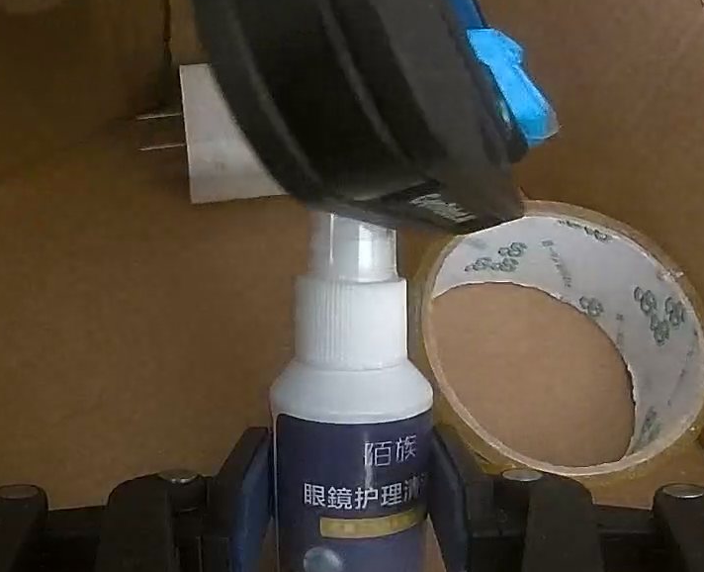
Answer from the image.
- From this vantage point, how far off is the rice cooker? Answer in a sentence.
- I can't see the rice cooker here.
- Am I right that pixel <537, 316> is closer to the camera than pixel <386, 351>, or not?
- No.
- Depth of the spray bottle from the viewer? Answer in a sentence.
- It's about 11.6 centimetres away.
